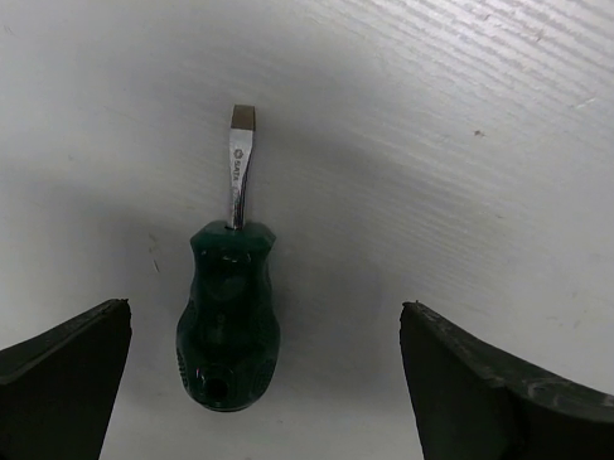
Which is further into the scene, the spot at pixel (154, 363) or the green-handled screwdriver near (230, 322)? spot at pixel (154, 363)
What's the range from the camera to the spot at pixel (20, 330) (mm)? 188
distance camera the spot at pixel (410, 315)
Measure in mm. 136
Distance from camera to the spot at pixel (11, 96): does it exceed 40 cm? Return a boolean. false
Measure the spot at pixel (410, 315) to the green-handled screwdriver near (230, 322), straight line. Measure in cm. 5.3
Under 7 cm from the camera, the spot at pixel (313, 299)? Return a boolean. false
